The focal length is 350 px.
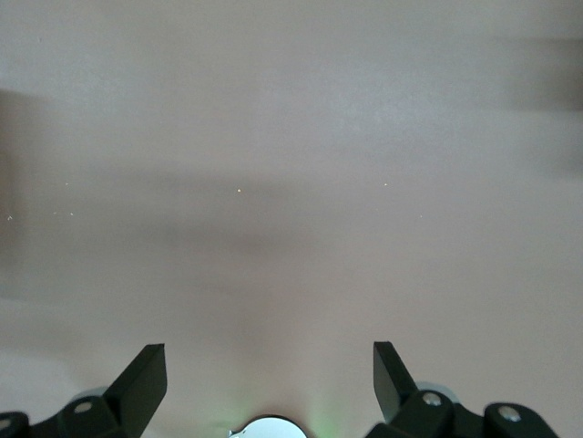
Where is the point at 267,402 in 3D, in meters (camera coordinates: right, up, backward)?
(-0.053, -0.367, -0.707)

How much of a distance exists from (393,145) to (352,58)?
0.150 metres

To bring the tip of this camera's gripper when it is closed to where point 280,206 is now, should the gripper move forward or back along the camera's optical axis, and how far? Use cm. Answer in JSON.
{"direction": "forward", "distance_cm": 44.6}

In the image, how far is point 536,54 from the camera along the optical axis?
1.723ft

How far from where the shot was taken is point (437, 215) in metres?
0.593

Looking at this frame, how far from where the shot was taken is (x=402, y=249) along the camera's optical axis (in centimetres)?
61.1

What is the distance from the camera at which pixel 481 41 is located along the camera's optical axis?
52.7 cm

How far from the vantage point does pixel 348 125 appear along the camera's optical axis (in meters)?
0.570

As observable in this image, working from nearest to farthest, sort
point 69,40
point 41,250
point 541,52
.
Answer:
point 541,52 → point 69,40 → point 41,250

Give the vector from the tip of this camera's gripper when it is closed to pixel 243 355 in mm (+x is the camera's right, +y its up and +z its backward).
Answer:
(-87, -203, -521)

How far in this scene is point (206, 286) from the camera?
2.153 feet

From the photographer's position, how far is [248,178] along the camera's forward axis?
60.3 cm

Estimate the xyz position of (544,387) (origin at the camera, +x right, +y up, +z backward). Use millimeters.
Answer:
(468, -311, -652)

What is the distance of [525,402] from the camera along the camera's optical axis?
66.2 centimetres

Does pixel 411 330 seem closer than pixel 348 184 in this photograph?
No

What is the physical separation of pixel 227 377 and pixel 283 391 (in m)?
0.116

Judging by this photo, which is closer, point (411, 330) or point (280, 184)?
point (280, 184)

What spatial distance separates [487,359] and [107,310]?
2.389 feet

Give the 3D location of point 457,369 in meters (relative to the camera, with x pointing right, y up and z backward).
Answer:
(0.308, -0.279, -0.657)

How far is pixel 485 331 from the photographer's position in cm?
63.4

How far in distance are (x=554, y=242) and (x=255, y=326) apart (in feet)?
1.781

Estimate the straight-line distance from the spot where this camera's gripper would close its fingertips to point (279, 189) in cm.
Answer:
45.3

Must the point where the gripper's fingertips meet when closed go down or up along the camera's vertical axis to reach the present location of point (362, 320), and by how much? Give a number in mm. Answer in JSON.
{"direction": "down", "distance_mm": 125}

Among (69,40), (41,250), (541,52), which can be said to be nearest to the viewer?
(541,52)

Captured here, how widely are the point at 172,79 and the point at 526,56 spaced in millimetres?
553

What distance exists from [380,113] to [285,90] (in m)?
0.156

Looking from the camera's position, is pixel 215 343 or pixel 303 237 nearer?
pixel 303 237
